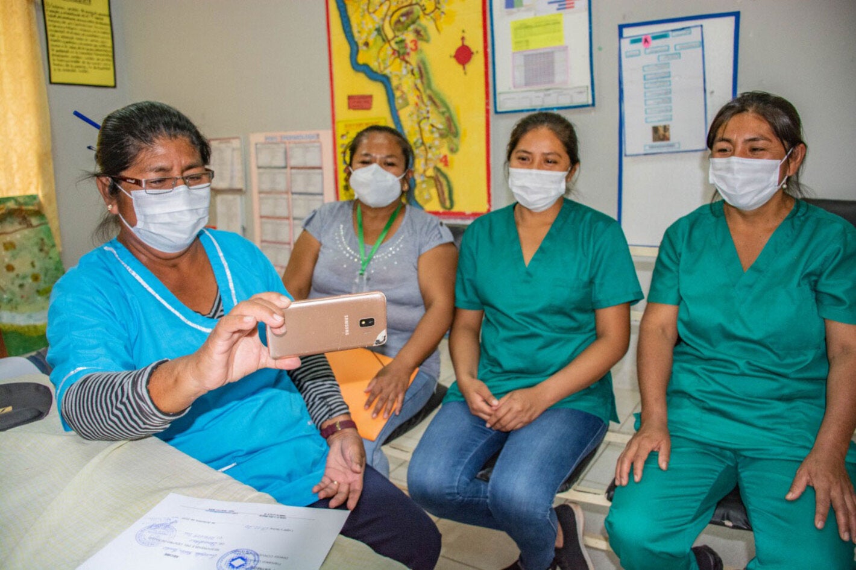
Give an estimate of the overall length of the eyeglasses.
About 0.140 metres.
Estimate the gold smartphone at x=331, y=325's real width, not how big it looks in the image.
About 0.064 metres.
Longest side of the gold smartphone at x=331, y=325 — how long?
About 0.144 metres.
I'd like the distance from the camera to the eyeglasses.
About 1.077 metres.
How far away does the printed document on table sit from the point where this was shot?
About 0.798 metres.
